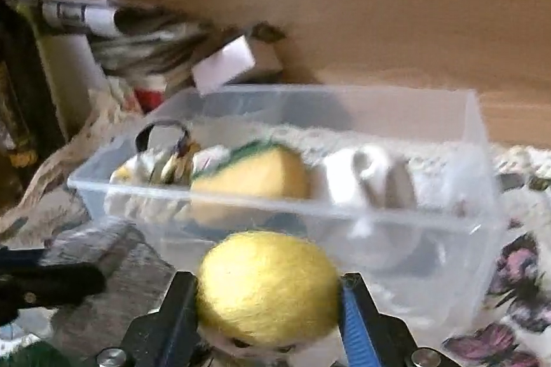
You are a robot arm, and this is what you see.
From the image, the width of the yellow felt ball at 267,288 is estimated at 4.0 cm.
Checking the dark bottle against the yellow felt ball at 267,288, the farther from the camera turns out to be the dark bottle.
